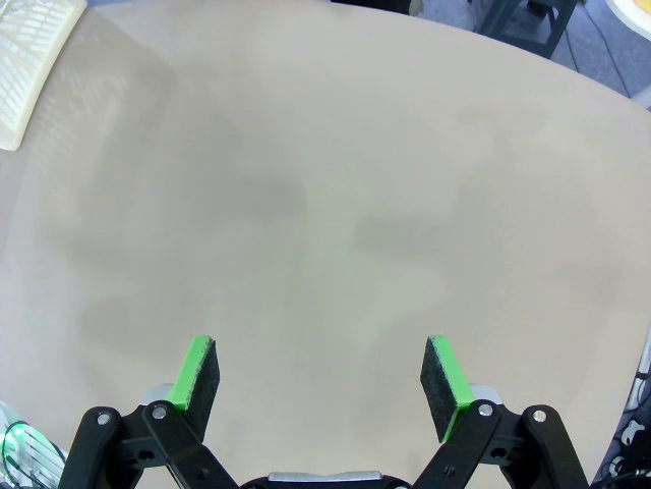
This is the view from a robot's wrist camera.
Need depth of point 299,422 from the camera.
about 313mm
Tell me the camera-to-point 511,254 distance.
about 303mm
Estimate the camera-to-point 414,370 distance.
about 306mm
